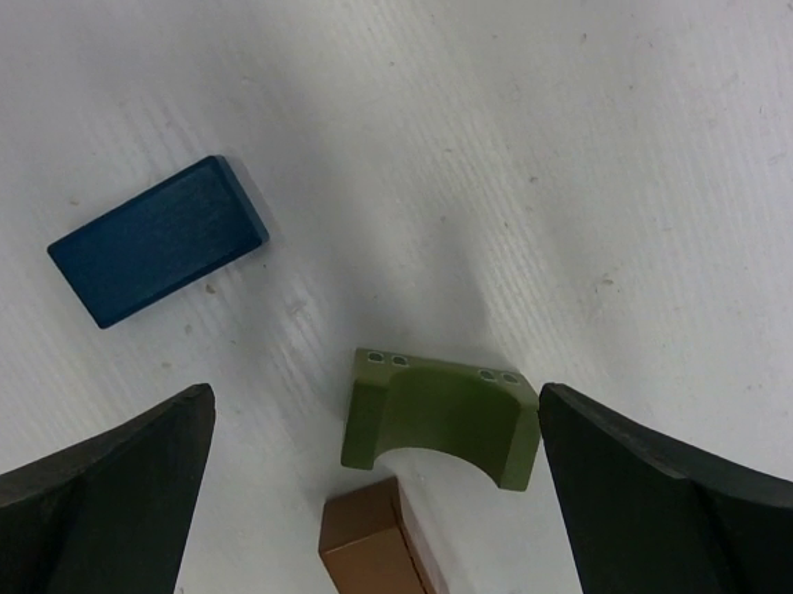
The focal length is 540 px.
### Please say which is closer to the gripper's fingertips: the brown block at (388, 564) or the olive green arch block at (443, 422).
The olive green arch block

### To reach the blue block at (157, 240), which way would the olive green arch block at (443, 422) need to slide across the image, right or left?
Left

